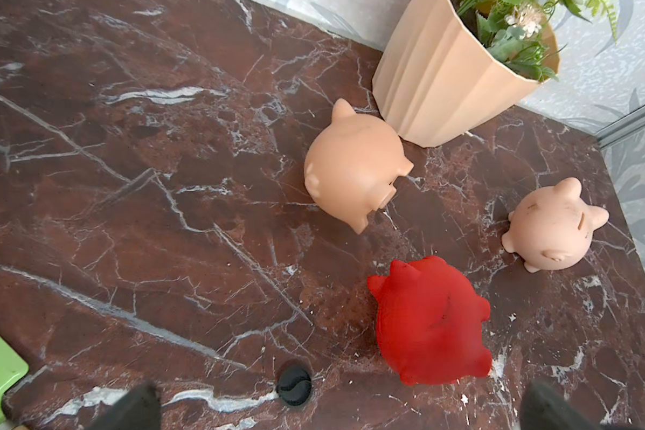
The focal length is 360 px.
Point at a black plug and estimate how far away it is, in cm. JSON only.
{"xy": [293, 382], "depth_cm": 34.5}
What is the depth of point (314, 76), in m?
0.513
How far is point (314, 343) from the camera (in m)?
0.371
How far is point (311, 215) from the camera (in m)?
0.427
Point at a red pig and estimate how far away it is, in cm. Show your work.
Location: (430, 323)
Edges: (376, 330), (490, 310)
Size in the image = sqrt((490 - 376)**2 + (330 - 310)**2) = 116 px
Physical size ~ 11.5 cm
Depth = focal length * physical size / size in the image = 360 * 11.5 / 116 = 35.7 cm
